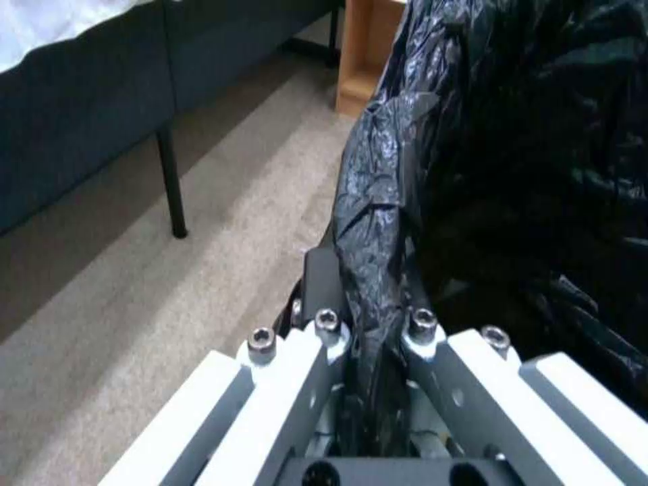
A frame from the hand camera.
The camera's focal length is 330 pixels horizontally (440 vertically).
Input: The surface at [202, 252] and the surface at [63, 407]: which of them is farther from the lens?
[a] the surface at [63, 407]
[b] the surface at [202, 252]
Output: [b]
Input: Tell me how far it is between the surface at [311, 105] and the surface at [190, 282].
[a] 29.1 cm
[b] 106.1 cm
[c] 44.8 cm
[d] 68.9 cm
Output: [d]
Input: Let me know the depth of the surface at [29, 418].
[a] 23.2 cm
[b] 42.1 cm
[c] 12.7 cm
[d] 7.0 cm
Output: [b]
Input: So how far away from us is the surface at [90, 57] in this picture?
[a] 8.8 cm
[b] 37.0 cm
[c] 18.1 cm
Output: [b]
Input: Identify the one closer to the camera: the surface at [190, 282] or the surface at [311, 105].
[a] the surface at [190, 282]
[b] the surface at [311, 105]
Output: [a]
